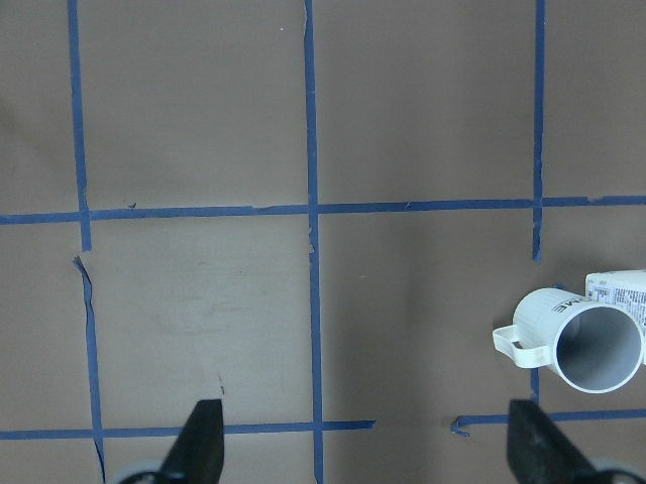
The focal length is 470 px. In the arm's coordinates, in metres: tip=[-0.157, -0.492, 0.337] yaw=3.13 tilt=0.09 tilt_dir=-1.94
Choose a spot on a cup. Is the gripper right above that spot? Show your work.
Cup: pixel (588, 340)
Spot straight below the gripper: (330, 288)
Offset right in the image ≈ 0.270 m
Offset up in the image ≈ -0.060 m
Image right, in the arm's axes = (cos(yaw), sin(yaw)) = (cos(3.13), sin(3.13)) = (-1.000, 0.012)
Image up, in the arm's axes = (-sin(yaw), cos(yaw)) = (-0.012, -1.000)
Move = offset right × image right + offset up × image up = 0.270 × (-1.000, 0.012) + (-0.060) × (-0.012, -1.000) = (-0.269, 0.063) m
Goal = tip + move = (-0.157, -0.492) + (-0.269, 0.063) = (-0.426, -0.429) m
Length of the move = √((-0.269)² + 0.063²) = 0.276 m
Lined up (within 0.02 m)? 0.276 ≥ 0.02, so no
